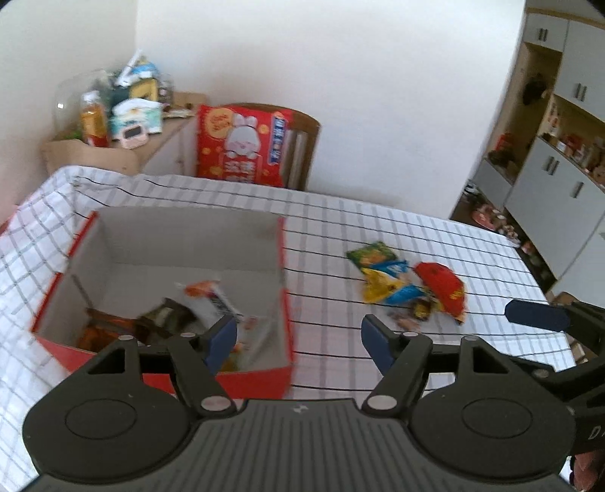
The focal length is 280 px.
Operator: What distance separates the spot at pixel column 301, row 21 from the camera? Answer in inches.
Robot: About 30.8 in.
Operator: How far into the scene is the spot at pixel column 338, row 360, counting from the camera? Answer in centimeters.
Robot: About 34.1 cm.
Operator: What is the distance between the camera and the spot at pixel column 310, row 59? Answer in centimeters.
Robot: About 89.0 cm.
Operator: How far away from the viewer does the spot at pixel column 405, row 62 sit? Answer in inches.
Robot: About 34.3 in.
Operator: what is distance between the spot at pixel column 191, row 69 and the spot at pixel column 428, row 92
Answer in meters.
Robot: About 0.968 m.
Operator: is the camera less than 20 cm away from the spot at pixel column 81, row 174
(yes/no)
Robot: No.
